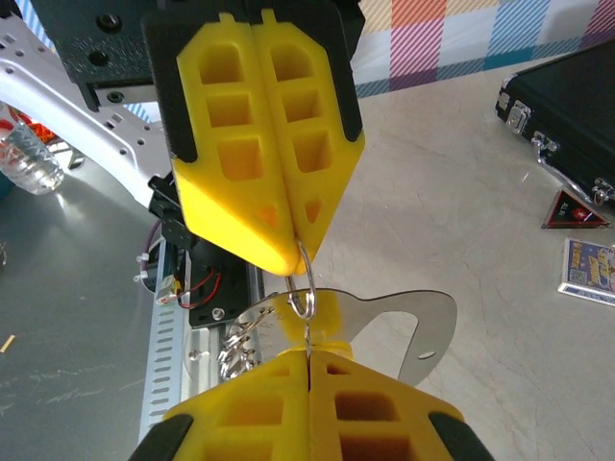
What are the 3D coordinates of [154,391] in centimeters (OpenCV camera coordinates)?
(-15.4, 16.5, 38.8)

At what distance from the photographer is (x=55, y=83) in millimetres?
328

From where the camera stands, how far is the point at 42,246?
536 mm

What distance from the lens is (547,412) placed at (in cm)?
32.4

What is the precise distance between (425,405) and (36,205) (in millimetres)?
692

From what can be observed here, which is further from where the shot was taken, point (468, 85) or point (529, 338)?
point (468, 85)

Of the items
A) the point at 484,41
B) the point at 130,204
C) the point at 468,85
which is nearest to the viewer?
the point at 130,204

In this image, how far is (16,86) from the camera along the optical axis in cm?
32.4

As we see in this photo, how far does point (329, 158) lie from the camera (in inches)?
3.89

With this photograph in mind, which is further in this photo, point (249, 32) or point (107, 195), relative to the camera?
point (107, 195)

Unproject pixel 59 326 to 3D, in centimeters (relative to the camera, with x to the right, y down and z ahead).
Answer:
(-29.5, 11.4, 45.2)

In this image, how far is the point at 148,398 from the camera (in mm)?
385

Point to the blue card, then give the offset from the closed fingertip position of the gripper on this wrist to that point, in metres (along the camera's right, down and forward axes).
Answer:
[588,271], offset (0.284, 0.004, 0.281)

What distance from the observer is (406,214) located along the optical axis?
1.551 feet

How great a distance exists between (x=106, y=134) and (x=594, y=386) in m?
0.49

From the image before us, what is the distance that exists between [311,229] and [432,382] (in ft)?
1.04

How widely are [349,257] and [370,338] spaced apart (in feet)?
0.33

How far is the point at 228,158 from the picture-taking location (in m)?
0.09
